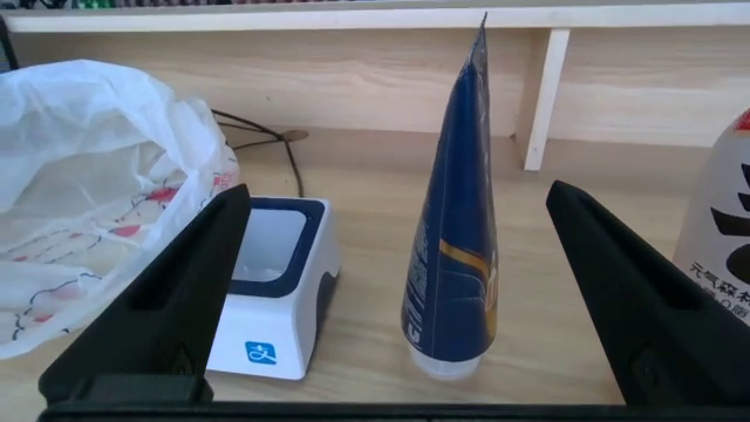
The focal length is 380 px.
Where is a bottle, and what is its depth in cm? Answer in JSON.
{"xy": [449, 308], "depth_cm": 18.5}
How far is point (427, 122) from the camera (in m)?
0.554
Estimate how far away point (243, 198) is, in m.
0.109
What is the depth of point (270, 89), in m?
0.586
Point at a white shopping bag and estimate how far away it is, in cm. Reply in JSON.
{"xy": [118, 162], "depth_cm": 48.5}
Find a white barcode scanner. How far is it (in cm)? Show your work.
Position in the image: (287, 265)
Edge pixels: (258, 374), (305, 198)
Span in pixels = sqrt((305 - 258)^2 + (374 - 198)^2) = 182 px
True span ≈ 12.3 cm
Distance = focal length * true span / span in pixels = 380 * 12.3 / 182 = 25.7 cm
